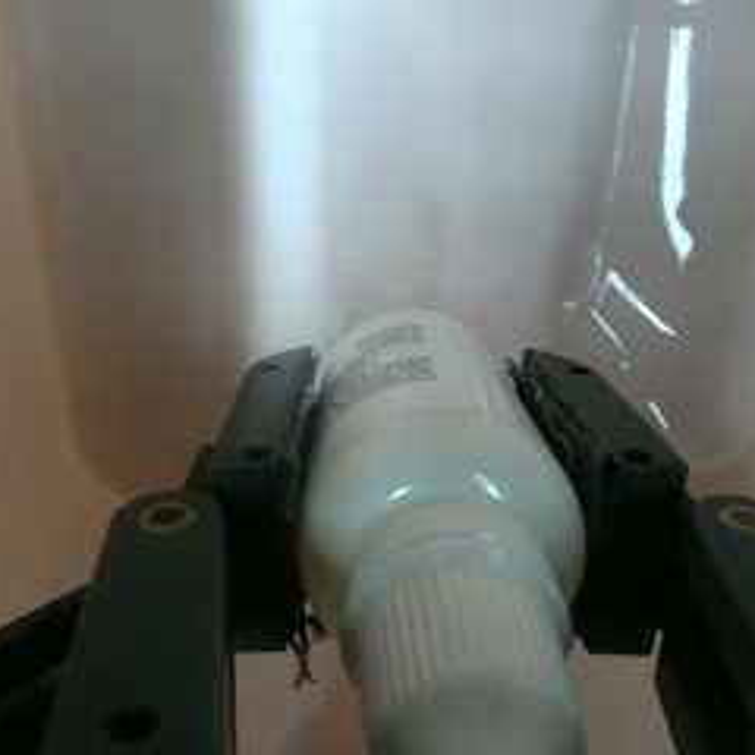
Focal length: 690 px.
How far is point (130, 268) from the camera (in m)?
0.127
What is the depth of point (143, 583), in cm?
6.1
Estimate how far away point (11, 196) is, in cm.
12.0
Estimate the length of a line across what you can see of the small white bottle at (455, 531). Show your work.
Real size ≈ 3.0 cm
Edges: (300, 531), (580, 531)
Apparent size = 580 - 300 = 280 px
